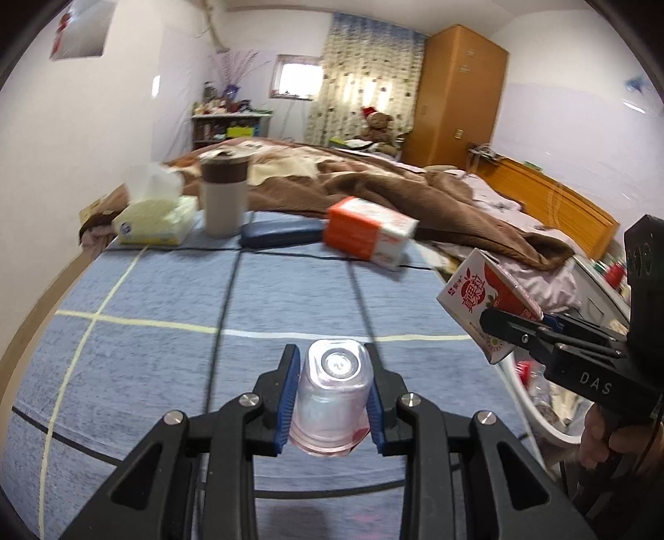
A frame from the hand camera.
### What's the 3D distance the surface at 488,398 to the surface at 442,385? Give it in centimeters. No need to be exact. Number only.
6

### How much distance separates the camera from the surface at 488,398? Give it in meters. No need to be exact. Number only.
0.22

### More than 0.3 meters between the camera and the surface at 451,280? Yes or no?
no

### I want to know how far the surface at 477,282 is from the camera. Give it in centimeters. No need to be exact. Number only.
15

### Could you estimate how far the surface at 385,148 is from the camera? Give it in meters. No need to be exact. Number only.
2.22

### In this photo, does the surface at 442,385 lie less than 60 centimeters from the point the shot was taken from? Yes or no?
yes

